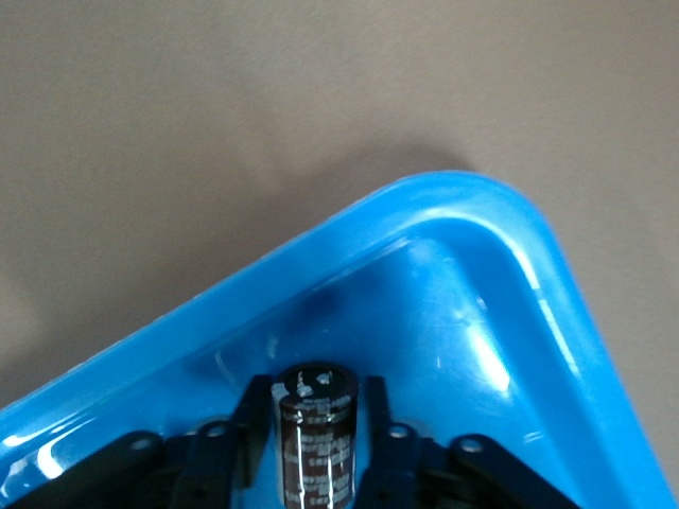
> Say which is nearer to the lens: pixel <385, 193> or the tray at <499, 318>.
[1] the tray at <499, 318> [2] pixel <385, 193>
[2]
> What's the camera's distance to the capacitor at <315, 439>?
[1] 13.4 centimetres [2] 32.3 centimetres [3] 50.3 centimetres [4] 20.8 centimetres
[1]
> What is the distance between the camera and pixel <303, 309>?
[1] 14.7 centimetres [2] 8.7 centimetres
[1]
> Looking at this photo, what's the depth of pixel <401, 445>?
[1] 11.1 centimetres [2] 2.4 centimetres [3] 5.2 centimetres [4] 1.1 centimetres
[1]
> Could you estimate how far pixel <297, 106> is from the camera?
[1] 13.4 centimetres [2] 53.2 centimetres [3] 6.8 centimetres [4] 26.7 centimetres
[1]
> Depth estimate for pixel <367, 398>, please.
[1] 7.3 centimetres [2] 14.3 centimetres
[2]
> Please report the distance between the lens and pixel <641, 281>.
[1] 9.0 centimetres [2] 5.3 centimetres [3] 25.3 centimetres [4] 15.1 centimetres
[4]
